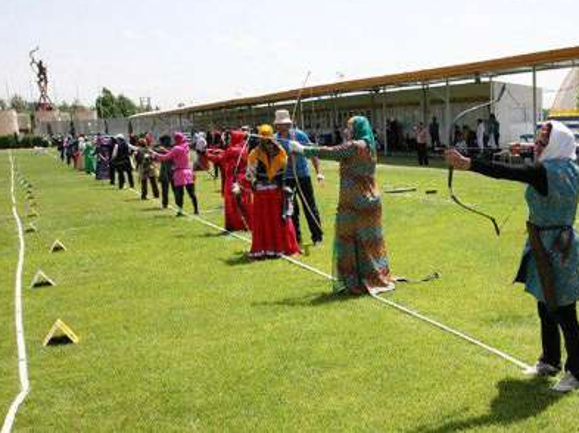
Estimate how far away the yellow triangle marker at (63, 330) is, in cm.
658.6
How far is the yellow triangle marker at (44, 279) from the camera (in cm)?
922.7
